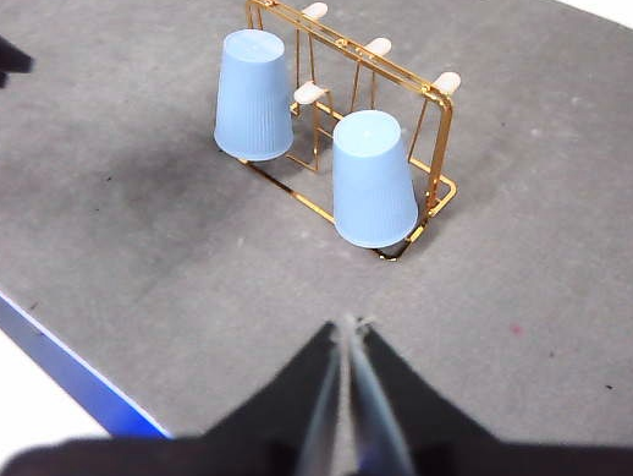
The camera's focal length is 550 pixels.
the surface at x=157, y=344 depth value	50.2cm.
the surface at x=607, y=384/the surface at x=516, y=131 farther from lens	The surface at x=516, y=131.
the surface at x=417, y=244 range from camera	55.3cm.
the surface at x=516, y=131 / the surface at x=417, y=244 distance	20.5cm.
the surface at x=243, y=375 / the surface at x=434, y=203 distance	26.2cm.
